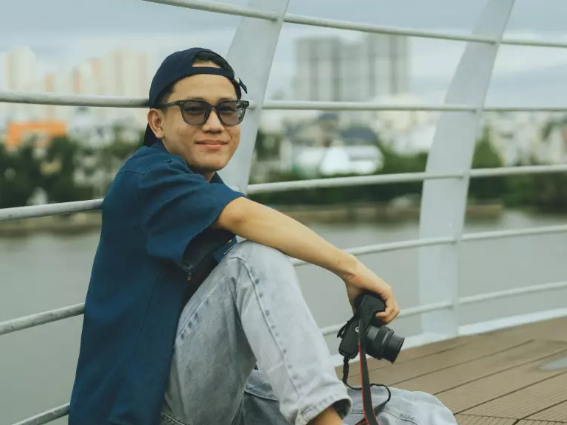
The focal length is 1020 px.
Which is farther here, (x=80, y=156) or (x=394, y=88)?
(x=394, y=88)

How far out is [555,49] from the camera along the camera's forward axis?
11.3ft

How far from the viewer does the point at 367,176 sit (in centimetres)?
279

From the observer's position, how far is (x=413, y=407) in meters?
1.95

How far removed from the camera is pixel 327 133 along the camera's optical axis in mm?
14694

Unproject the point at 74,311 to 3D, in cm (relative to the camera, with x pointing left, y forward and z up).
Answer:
(42, 204, -20)

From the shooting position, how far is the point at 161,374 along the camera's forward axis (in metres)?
1.81

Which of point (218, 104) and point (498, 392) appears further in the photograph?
point (498, 392)

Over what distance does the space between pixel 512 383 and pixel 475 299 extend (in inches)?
26.5

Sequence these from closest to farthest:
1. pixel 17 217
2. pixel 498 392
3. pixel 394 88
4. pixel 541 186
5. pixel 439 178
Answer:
1. pixel 17 217
2. pixel 498 392
3. pixel 439 178
4. pixel 541 186
5. pixel 394 88

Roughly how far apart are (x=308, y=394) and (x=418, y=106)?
137cm

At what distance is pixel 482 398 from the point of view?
2.53 m

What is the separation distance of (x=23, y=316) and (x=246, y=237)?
0.46m

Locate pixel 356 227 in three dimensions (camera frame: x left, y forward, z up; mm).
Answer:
(-1708, 24027, -356)

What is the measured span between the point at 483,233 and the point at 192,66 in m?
1.55

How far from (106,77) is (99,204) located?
167 centimetres

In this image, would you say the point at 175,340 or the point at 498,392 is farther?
the point at 498,392

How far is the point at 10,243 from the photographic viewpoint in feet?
93.2

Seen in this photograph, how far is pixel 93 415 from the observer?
185 centimetres

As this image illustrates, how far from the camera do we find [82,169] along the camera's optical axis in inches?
304

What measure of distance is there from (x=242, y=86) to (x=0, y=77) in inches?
95.5

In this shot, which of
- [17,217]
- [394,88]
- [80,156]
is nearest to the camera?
[17,217]

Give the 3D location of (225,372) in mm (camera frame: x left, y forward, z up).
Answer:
(104, 1839, -290)
